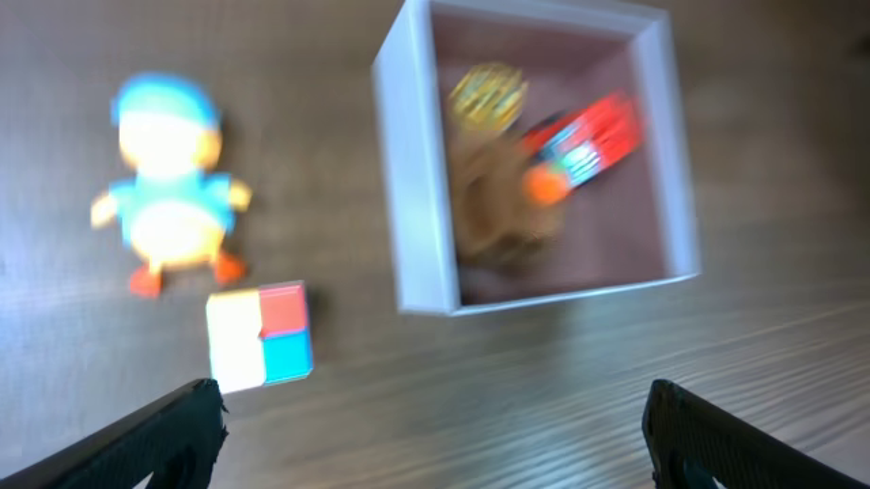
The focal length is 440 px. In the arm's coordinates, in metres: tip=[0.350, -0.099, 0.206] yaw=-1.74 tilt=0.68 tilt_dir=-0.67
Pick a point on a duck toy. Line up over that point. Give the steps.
Duck toy: pixel (173, 205)
Where the gripper would land: (316, 334)
Error right in the picture: about -0.083 m
Error up in the picture: about 0.072 m
Picture right, in the arm's axes = (cos(yaw), sin(yaw)) = (cos(-1.74), sin(-1.74)) = (-0.168, -0.986)
Picture up, in the arm's axes = (-sin(yaw), cos(yaw)) = (0.986, -0.168)
Move = error right * picture right + error up * picture up = -0.083 * (-0.168, -0.986) + 0.072 * (0.986, -0.168) = (0.085, 0.070) m
Target = tip + move = (0.350, -0.099) + (0.085, 0.070) = (0.435, -0.029) m
Length of the move = sqrt(0.085^2 + 0.070^2) = 0.110 m
Already lined up (within 0.02 m)? 0.110 >= 0.02, so no
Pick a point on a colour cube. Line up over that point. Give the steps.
Colour cube: pixel (258, 317)
Where the gripper would land: (316, 334)
Error right in the picture: about -0.037 m
Error up in the picture: about 0.013 m
Picture right, in the arm's axes = (cos(yaw), sin(yaw)) = (cos(-1.74), sin(-1.74)) = (-0.168, -0.986)
Picture up, in the arm's axes = (-sin(yaw), cos(yaw)) = (0.986, -0.168)
Move = error right * picture right + error up * picture up = -0.037 * (-0.168, -0.986) + 0.013 * (0.986, -0.168) = (0.019, 0.034) m
Target = tip + move = (0.350, -0.099) + (0.019, 0.034) = (0.369, -0.065) m
Length of the move = sqrt(0.019^2 + 0.034^2) = 0.039 m
Already lined up (within 0.02 m)? 0.039 >= 0.02, so no
